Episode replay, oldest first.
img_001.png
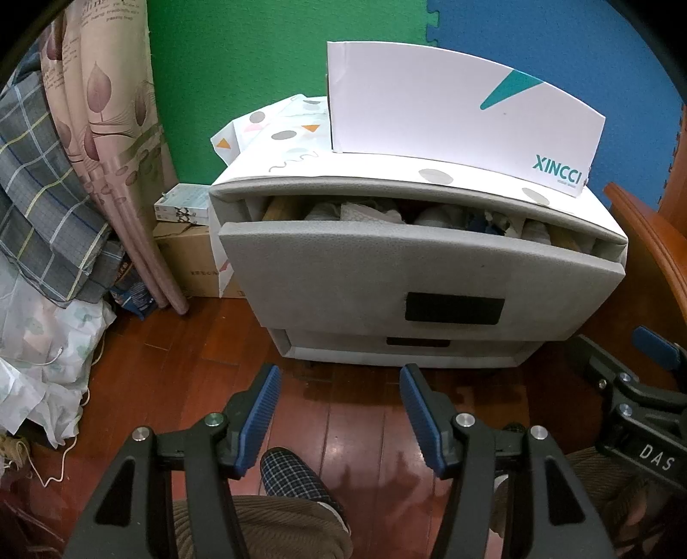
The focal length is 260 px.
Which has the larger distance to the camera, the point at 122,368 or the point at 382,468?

Out of the point at 122,368 and the point at 382,468, the one further from the camera is the point at 122,368.

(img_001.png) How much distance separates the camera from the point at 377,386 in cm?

The scene depth at the point at 377,386 is 52.9 centimeters.

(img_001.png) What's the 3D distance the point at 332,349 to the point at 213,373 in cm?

Between the point at 332,349 and the point at 213,373, the distance is 31.2 centimeters.

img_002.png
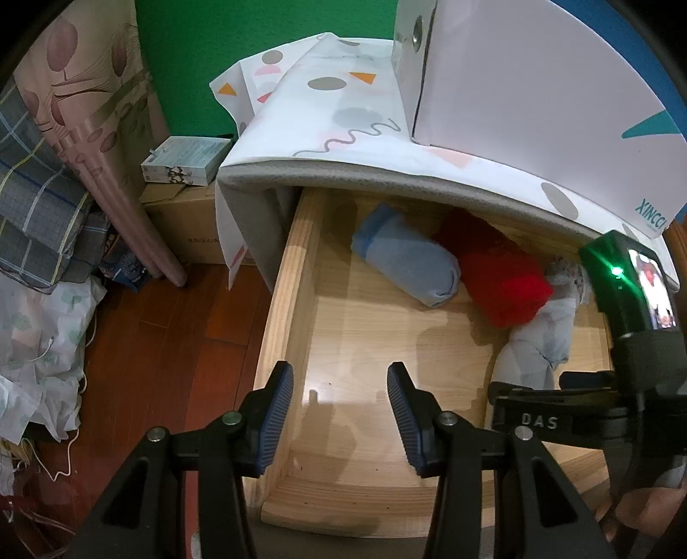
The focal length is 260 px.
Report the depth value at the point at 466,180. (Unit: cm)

The photo places the point at 466,180 at a depth of 10.6 centimeters.

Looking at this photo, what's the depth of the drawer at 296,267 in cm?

Seen from the camera, the drawer at 296,267 lies at a depth of 15.7 centimeters.

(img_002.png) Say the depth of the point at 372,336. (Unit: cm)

Along the camera's viewing axis, the point at 372,336 is 21.1 centimeters out.

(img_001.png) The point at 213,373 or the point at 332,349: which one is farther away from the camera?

Between the point at 213,373 and the point at 332,349, the one lying at greater depth is the point at 213,373.

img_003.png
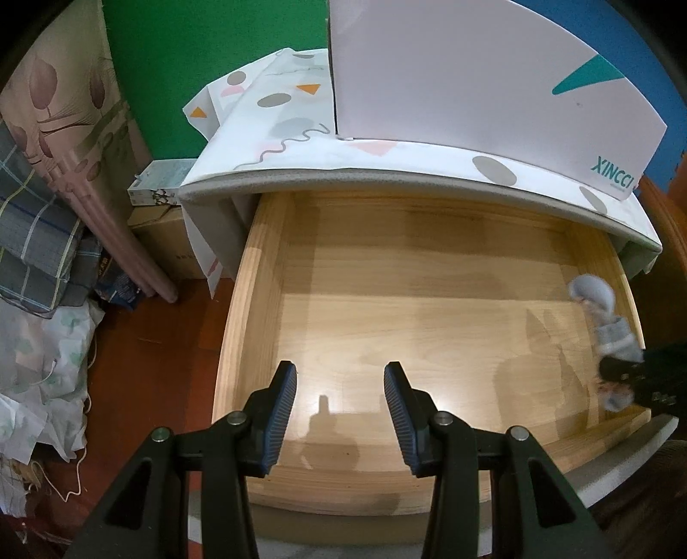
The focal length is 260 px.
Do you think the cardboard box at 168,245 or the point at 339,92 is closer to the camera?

Checking the cardboard box at 168,245 against the point at 339,92, the one with less depth is the point at 339,92.

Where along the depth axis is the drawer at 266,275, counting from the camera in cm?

In this image, the depth of the drawer at 266,275 is roughly 19.5 centimeters.

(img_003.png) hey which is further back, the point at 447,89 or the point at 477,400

Of the point at 447,89 and the point at 477,400, the one sitting further away is the point at 477,400.

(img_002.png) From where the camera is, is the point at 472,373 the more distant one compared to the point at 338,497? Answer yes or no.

Yes

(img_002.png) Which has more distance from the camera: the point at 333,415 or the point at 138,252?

Comparing the point at 138,252 with the point at 333,415, the object at greater depth is the point at 138,252.

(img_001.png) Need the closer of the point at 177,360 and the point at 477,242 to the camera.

Between the point at 477,242 and the point at 177,360, the nearer to the camera turns out to be the point at 477,242.

